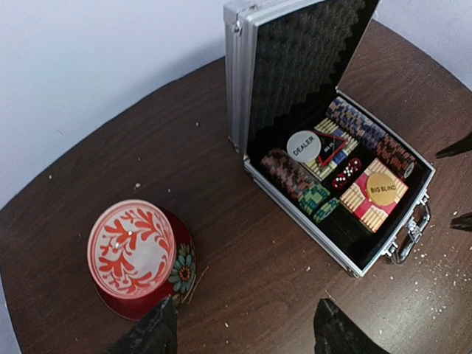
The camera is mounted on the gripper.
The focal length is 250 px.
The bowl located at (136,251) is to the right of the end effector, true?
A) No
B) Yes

A

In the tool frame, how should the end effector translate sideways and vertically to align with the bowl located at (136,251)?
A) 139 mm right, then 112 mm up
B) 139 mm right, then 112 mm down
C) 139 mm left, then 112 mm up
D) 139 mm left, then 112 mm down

D

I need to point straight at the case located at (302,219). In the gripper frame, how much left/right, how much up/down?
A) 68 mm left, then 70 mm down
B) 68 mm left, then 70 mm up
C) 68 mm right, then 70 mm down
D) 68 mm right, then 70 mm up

C

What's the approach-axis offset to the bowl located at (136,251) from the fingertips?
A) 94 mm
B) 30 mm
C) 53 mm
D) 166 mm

D

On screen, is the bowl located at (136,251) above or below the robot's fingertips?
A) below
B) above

B

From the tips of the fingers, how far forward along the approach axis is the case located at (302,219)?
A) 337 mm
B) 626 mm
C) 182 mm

C

